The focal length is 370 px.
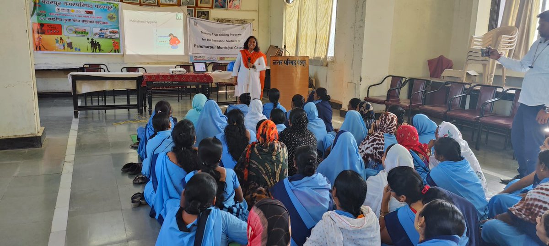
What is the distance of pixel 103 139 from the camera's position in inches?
203

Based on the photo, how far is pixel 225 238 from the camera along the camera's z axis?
1822mm

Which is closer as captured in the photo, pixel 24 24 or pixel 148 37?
pixel 24 24

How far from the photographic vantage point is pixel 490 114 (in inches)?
204

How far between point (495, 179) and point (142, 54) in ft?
26.6

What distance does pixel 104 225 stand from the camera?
9.18ft

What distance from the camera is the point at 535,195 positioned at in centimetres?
185

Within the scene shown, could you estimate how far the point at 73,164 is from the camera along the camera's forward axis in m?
4.11

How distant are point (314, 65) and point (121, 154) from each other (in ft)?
17.2

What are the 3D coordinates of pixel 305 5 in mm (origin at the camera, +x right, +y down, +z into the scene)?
(741, -2780, 8773)

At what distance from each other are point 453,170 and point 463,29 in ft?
19.5

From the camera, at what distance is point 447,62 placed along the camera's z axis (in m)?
7.24

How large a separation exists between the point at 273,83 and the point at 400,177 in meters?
5.48

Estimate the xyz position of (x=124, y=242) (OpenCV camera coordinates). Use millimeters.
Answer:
(-1047, 829, 2586)

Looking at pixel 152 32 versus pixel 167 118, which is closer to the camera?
pixel 167 118

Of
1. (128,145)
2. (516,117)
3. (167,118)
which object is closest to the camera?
(167,118)

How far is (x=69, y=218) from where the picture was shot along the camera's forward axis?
9.47 ft

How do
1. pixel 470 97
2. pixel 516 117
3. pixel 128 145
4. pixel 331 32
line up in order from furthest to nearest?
pixel 331 32 → pixel 470 97 → pixel 128 145 → pixel 516 117

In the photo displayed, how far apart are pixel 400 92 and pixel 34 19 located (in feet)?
26.4

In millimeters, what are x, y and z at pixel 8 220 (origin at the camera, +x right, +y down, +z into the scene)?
(-2042, 749, 2854)

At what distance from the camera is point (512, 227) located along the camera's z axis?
1.90 m

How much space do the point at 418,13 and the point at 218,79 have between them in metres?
4.12

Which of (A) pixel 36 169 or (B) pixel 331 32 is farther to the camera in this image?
(B) pixel 331 32
